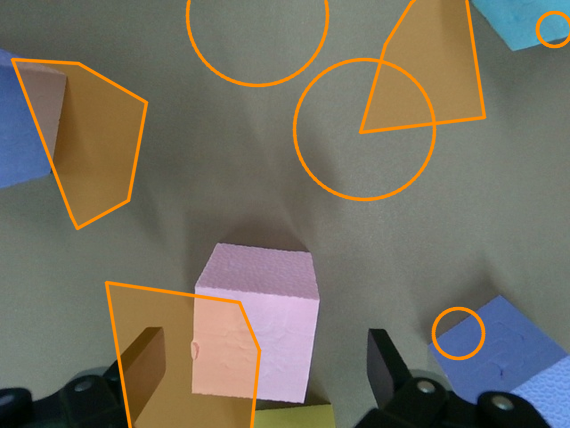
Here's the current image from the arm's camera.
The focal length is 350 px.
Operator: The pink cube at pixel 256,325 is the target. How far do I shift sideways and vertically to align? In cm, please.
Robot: 0.5 cm left / 1.2 cm up
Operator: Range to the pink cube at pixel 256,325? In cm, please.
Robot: 16.2 cm
